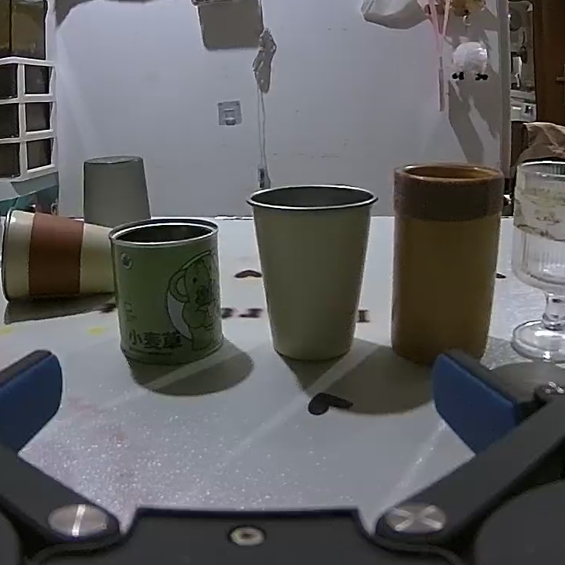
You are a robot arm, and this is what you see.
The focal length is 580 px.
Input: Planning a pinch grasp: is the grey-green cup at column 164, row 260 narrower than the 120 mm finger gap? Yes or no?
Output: yes
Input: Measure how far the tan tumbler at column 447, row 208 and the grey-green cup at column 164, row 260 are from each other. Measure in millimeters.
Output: 175
